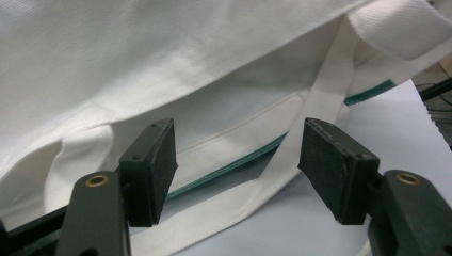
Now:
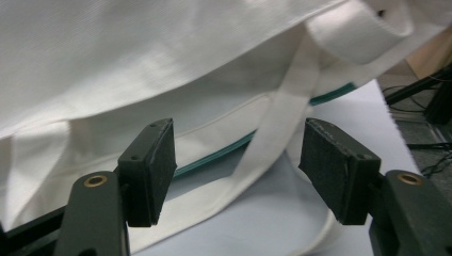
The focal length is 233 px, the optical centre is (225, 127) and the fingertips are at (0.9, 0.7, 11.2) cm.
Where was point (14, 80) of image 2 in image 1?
[47, 83]
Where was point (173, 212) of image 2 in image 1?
[201, 217]
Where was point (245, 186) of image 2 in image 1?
[276, 189]
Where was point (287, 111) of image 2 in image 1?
[320, 111]
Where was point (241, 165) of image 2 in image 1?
[270, 168]
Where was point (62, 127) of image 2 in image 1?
[107, 131]
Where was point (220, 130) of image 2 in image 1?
[250, 132]
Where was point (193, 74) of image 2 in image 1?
[224, 69]
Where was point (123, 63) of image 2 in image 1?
[153, 61]
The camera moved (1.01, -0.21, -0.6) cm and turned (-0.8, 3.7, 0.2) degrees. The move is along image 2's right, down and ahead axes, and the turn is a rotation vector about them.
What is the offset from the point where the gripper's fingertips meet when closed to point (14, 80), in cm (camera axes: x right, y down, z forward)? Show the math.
In image 1: (47, 83)
Lens distortion: small
Without the rotation = (47, 83) rotated by (0.8, -3.7, -0.2) degrees = (21, 78)
Shift in x = 21 - 14 = 7 px, too small to triangulate
Depth by eye ≈ 12.9 cm
Right of the camera = (x - centre x) * depth / focal length = (14 - 225) * 12.9 / 233 = -11.7 cm
Down from the camera = (y - centre y) * depth / focal length = (80 - 127) * 12.9 / 233 = -2.6 cm
From the fingertips = (right, down, depth) - fingertips = (-11.7, -2.6, 12.9) - (0.9, 0.7, 11.2) = (-12.6, -3.3, 1.7) cm
Is that point where the fingertips would close? no
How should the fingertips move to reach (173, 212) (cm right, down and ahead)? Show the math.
In image 1: (201, 217)
Lens distortion: small
Without the rotation = (201, 217) rotated by (0.8, -3.7, -0.2) degrees = (186, 214)
Shift in x = 186 - 173 = 13 px
Pixels from centre = 186 - 225 = -39 px
Depth = (focal length * move right - pixels from centre * move ahead) / shift = (233 * 1.01 - (-39) * (-0.6)) / 13 = (235.33 - 23.4) / 13 = 211.93 / 13 = 16.3 cm
Right of the camera = (x - centre x) * depth / focal length = (173 - 225) * 16.3 / 233 = -3.6 cm
Down from the camera = (y - centre y) * depth / focal length = (212 - 127) * 16.3 / 233 = 5.9 cm
From the fingertips = (right, down, depth) - fingertips = (-3.6, 5.9, 16.3) - (0.9, 0.7, 11.2) = (-4.5, 5.2, 5.1) cm
Is that point where the fingertips would close? no
